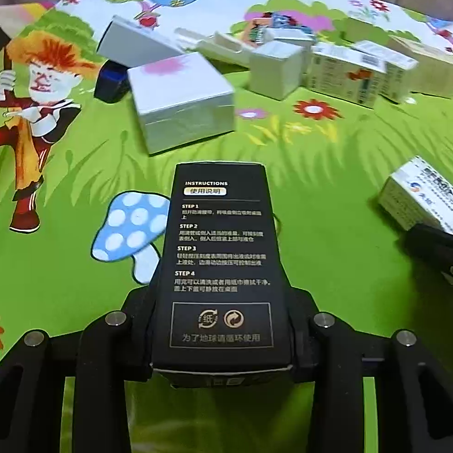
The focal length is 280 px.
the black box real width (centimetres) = 4
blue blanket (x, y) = not visible
